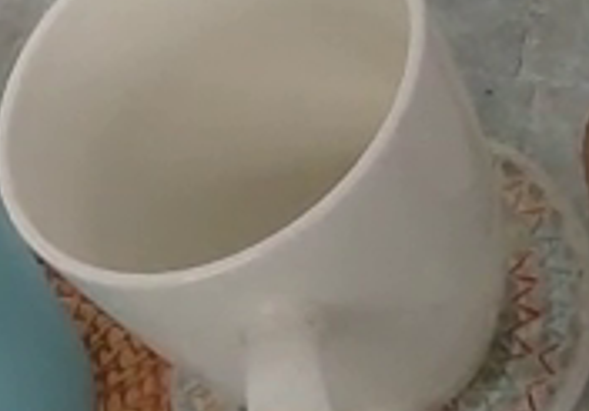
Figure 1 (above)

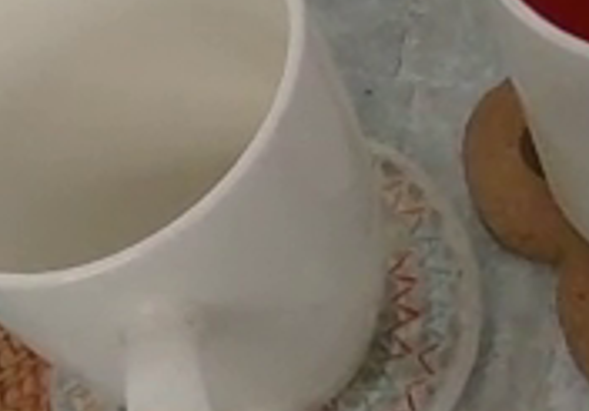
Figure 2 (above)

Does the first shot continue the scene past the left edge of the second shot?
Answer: yes
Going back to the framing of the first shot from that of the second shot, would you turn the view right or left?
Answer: left
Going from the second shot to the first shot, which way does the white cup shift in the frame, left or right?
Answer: right
